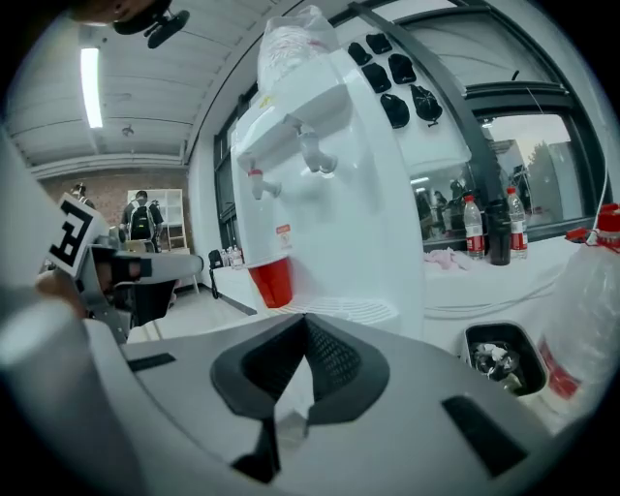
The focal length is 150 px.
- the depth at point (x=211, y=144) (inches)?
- From where the picture was taken, point (x=211, y=144) is about 73.7 inches away.
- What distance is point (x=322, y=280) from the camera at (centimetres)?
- Point (x=322, y=280) sits 22.1 centimetres from the camera.
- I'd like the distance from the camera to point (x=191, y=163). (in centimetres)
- The range from the camera to point (x=191, y=163) is 216.0 centimetres.
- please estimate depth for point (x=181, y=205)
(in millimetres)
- The distance between the lens and point (x=181, y=205) is 2155 millimetres.
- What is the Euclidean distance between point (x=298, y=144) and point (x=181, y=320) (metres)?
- The straight-line distance between point (x=298, y=144) and point (x=181, y=320) is 1.929 metres.
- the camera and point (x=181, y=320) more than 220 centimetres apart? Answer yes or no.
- No
